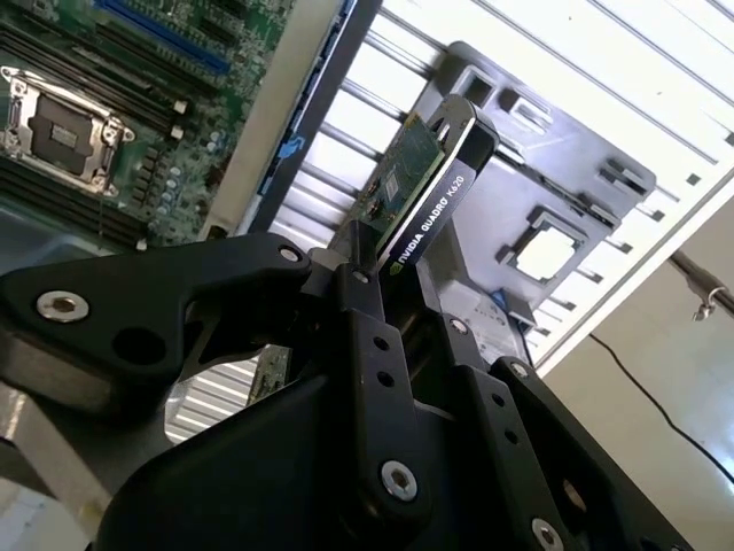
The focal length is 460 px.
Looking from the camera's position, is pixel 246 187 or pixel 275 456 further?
pixel 246 187

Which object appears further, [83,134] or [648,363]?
[648,363]

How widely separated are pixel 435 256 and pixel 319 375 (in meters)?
0.27

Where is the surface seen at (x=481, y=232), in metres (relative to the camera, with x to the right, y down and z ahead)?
(0.108, -0.039, 0.423)

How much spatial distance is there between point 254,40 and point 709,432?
231.6cm

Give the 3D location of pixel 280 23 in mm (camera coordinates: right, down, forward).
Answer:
(-61, -180, 323)

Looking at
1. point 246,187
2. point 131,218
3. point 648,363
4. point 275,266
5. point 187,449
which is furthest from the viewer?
point 648,363

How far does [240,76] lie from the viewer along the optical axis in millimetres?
342

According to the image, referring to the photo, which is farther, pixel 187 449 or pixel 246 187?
pixel 246 187

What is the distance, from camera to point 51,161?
379mm

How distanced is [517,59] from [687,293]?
152.3 cm

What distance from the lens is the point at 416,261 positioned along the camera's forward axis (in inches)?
5.37

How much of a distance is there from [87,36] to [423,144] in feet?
1.05

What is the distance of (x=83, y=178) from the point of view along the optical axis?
0.38 meters

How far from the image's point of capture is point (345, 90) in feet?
1.20

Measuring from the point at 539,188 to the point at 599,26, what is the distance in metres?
0.13

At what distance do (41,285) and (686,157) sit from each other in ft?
1.54

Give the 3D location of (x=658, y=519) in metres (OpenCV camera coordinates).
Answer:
(0.053, 0.044, 0.081)

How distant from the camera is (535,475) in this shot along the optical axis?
0.247 feet

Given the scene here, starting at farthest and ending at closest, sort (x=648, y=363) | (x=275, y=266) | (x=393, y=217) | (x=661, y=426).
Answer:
(x=661, y=426) > (x=648, y=363) > (x=393, y=217) > (x=275, y=266)

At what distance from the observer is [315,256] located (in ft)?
0.41

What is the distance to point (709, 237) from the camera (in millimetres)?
1355

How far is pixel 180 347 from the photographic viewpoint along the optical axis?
0.07 metres
